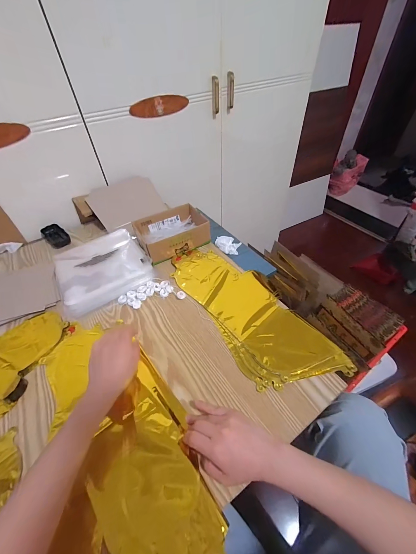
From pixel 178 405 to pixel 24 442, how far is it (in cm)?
24.1

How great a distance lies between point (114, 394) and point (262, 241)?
149.1 cm

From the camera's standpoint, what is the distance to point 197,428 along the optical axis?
0.324 meters

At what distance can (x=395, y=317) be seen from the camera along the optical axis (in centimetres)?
76.5

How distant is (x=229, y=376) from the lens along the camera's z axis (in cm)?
41.5

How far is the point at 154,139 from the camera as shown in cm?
76.9

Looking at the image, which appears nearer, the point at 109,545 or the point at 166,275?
the point at 109,545

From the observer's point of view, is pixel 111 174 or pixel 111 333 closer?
pixel 111 333

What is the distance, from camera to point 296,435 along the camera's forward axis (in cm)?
35.2

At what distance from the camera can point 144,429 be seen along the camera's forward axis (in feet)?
1.164

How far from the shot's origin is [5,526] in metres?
0.229

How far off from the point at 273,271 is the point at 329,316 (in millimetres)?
273

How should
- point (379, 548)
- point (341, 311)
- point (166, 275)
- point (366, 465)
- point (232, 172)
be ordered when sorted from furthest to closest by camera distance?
point (232, 172) > point (341, 311) > point (166, 275) > point (366, 465) > point (379, 548)

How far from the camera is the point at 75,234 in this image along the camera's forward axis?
2.410 ft

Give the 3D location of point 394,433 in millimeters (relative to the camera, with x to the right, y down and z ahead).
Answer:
(286, 241, 358)

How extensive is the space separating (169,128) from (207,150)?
0.574 ft

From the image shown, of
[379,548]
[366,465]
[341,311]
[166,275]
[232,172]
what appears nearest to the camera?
[379,548]

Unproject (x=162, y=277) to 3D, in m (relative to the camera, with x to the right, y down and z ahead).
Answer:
(-0.113, 0.001, 0.583)

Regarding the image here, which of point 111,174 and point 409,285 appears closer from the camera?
point 111,174

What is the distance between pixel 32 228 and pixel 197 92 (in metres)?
0.695

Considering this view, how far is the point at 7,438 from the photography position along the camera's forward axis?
0.365 metres

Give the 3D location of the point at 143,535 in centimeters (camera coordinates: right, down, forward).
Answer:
(-7.9, 31.7, 28.6)

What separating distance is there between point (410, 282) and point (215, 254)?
171.7 cm
